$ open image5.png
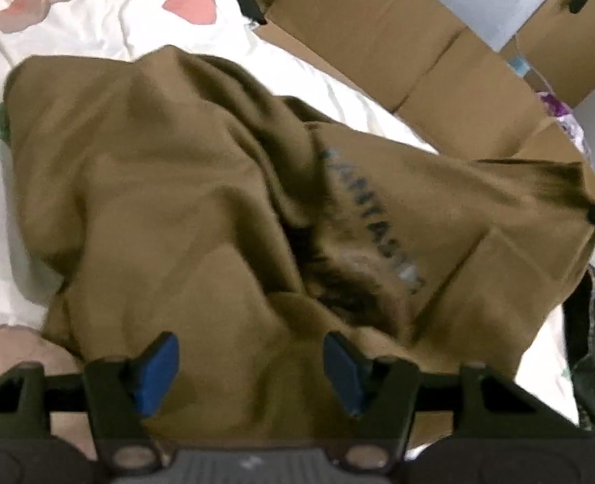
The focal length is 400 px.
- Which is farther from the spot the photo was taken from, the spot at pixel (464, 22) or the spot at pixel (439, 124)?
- the spot at pixel (439, 124)
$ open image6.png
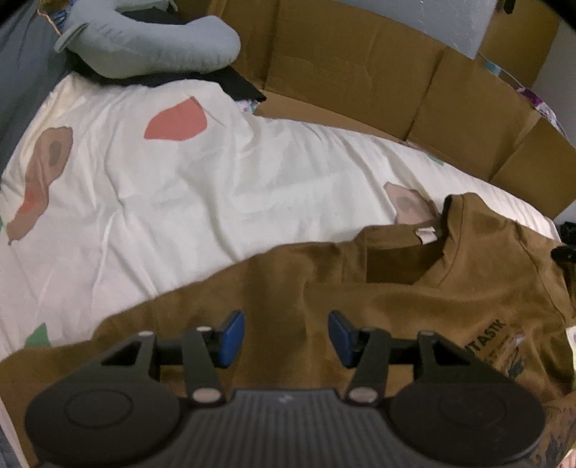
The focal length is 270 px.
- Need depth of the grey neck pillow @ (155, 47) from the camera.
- 21.9 centimeters
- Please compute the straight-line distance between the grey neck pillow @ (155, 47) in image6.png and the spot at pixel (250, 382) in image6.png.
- 35.2 centimeters
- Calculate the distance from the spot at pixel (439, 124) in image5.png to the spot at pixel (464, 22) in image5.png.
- 19.3 centimeters
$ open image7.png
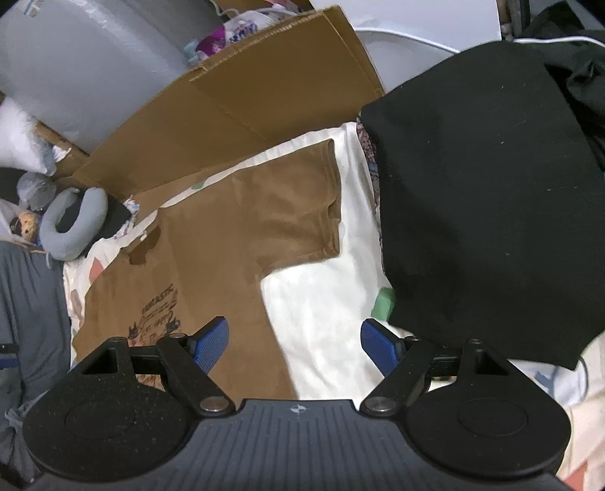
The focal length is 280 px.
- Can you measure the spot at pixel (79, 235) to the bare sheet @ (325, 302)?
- 76.2 centimeters
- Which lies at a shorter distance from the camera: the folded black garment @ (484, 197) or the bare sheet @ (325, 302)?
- the folded black garment
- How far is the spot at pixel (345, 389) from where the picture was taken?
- 26.8 centimeters
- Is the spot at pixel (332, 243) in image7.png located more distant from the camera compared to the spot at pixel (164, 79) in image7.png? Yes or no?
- no
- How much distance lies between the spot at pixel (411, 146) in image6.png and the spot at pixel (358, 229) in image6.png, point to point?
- 30.4 centimeters
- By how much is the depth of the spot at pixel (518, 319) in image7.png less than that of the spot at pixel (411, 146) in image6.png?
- 28.2 centimeters
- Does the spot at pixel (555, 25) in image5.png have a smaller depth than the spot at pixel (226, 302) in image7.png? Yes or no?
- no
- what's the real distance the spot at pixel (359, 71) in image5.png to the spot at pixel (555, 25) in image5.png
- 50.9 centimeters
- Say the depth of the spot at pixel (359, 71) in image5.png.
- 65.9 centimeters
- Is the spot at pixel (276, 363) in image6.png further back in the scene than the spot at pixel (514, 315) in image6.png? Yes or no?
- no
